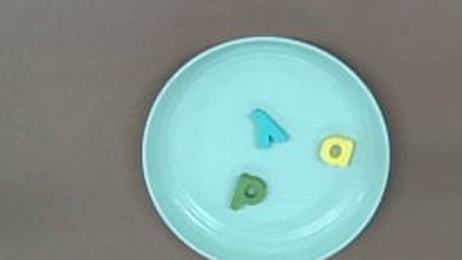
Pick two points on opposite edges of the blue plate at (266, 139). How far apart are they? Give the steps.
Physical size ≈ 19.7 cm
Opposite edges: (143, 154), (389, 154)
Size in pixels = 389 − 143 = 246 px
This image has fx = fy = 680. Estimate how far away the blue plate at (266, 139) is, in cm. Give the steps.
Distance = focal length × physical size ÷ size in pixels = 680 × 19.7 ÷ 246 = 54.5 cm
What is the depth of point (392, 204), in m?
0.576
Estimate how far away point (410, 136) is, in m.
0.564
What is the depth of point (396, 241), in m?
0.583
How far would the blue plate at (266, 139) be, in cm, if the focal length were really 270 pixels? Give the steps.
Distance = focal length × physical size ÷ size in pixels = 270 × 19.7 ÷ 246 = 21.6 cm
